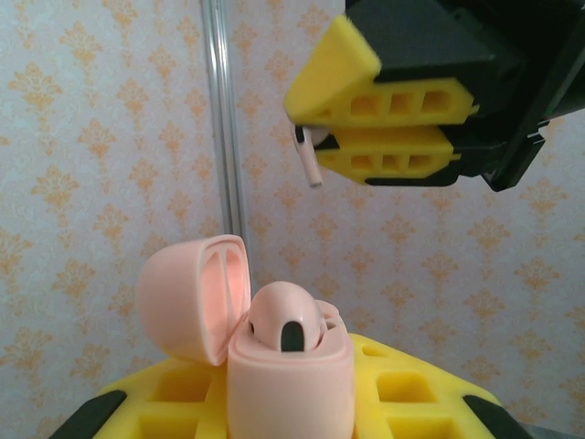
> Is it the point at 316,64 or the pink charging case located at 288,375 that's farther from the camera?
the point at 316,64
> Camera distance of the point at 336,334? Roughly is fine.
0.06 meters
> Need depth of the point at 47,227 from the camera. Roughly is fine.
0.45 meters
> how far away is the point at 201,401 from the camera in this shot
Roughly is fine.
0.07 meters
